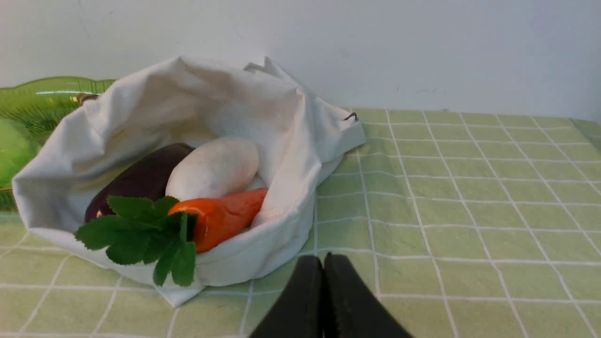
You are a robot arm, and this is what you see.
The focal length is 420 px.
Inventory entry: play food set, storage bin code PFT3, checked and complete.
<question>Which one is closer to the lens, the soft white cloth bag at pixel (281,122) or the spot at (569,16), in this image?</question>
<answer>The soft white cloth bag at pixel (281,122).</answer>
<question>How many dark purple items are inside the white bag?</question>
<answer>One</answer>
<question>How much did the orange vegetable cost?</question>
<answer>The photo doesn't show what it cost, so I can't tell.</answer>
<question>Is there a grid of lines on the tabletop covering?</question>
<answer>Yes, there is.</answer>
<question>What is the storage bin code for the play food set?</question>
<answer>PFT3</answer>
